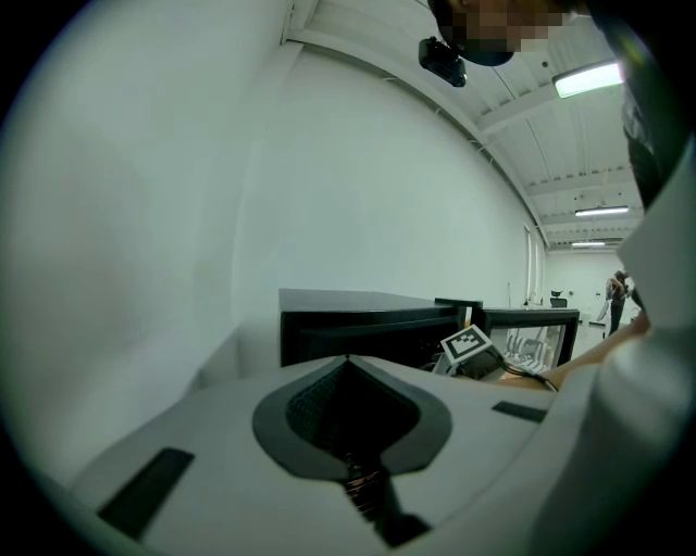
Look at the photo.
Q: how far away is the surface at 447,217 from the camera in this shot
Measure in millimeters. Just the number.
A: 1024
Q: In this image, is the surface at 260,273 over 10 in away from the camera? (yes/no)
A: yes
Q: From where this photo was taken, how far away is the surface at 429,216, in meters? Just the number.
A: 0.946
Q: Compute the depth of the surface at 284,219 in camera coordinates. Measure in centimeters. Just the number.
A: 62.0
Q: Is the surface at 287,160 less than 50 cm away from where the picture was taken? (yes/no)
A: no
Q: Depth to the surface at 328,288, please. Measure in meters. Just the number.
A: 0.696
